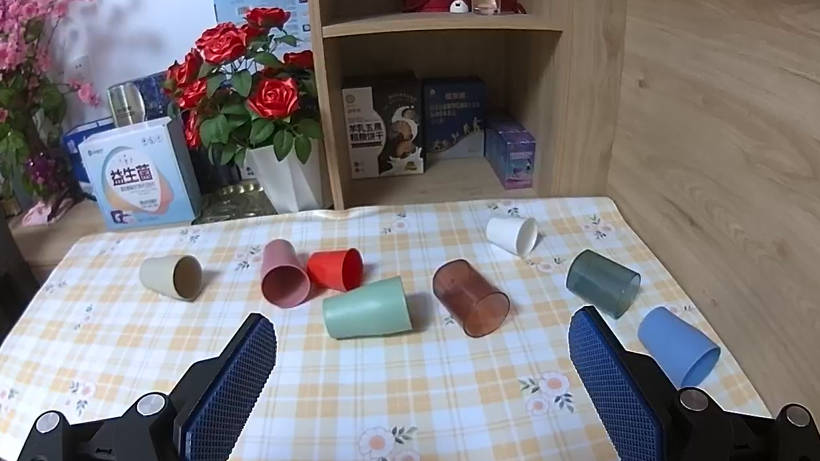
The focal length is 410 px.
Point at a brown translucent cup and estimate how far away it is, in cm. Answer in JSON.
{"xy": [471, 299], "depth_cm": 48.4}
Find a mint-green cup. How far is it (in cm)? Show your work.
Position in the image: (367, 310)
Endpoints: (359, 287), (371, 336)
Apparent size = √((371 − 359)² + (336 − 287)²) = 50 px
Actual size ≈ 6.3 cm
Depth = focal length × actual size ÷ apparent size = 410 × 6.3 ÷ 50 = 51.7 cm
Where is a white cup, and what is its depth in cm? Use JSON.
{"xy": [516, 235], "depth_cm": 62.5}
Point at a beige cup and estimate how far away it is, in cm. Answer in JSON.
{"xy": [168, 275], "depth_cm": 53.8}
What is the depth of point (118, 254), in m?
0.689
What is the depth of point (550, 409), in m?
0.404
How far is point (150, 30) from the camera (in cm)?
86.5
